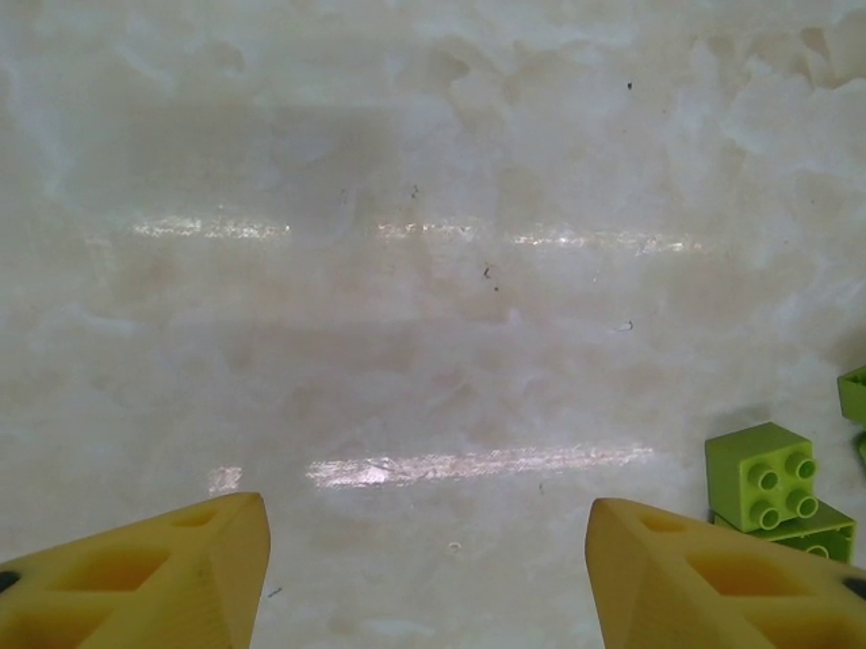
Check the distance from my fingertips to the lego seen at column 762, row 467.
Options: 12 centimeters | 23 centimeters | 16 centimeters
16 centimeters
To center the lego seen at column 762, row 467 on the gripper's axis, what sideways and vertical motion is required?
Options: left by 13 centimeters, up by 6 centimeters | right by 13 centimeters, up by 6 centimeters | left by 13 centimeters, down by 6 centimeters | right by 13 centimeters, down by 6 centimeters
right by 13 centimeters, down by 6 centimeters
